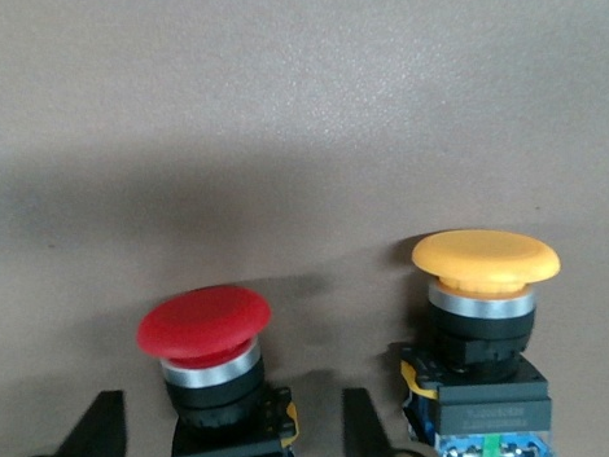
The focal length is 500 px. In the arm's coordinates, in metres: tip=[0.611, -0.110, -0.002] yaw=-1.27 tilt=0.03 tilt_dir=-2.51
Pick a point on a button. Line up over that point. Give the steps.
Button: at (218, 394)
Going straight down, the gripper lands at: (232, 408)
Gap right in the image ~ -0.002 m
Gap up in the image ~ 0.016 m
Image right, in the arm's axes = (cos(yaw), sin(yaw)) = (cos(-1.27), sin(-1.27)) = (0.296, -0.955)
Image up, in the arm's axes = (-sin(yaw), cos(yaw)) = (0.955, 0.296)
Move = gap right * image right + gap up * image up = -0.002 * (0.296, -0.955) + 0.016 * (0.955, 0.296) = (0.015, 0.007) m
Goal = tip + move = (0.611, -0.110) + (0.015, 0.007) = (0.626, -0.103) m
Distance to move = sqrt(0.015**2 + 0.007**2) = 0.017 m
Already lined up (within 0.02 m)? 0.017 < 0.02, so yes
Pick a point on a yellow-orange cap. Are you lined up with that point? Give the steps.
Yellow-orange cap: at (485, 258)
Going straight down, the gripper lands at: (232, 408)
Gap right in the image ~ 0.072 m
Gap up in the image ~ 0.053 m
Image right, in the arm's axes = (cos(yaw), sin(yaw)) = (cos(-1.27), sin(-1.27)) = (0.296, -0.955)
Image up, in the arm's axes = (-sin(yaw), cos(yaw)) = (0.955, 0.296)
Move = gap right * image right + gap up * image up = 0.072 * (0.296, -0.955) + 0.053 * (0.955, 0.296) = (0.072, -0.053) m
Goal = tip + move = (0.611, -0.110) + (0.072, -0.053) = (0.683, -0.163) m
Distance to move = sqrt(0.072**2 + (-0.053)**2) = 0.089 m
Lined up (within 0.02 m)? 0.089 >= 0.02, so no
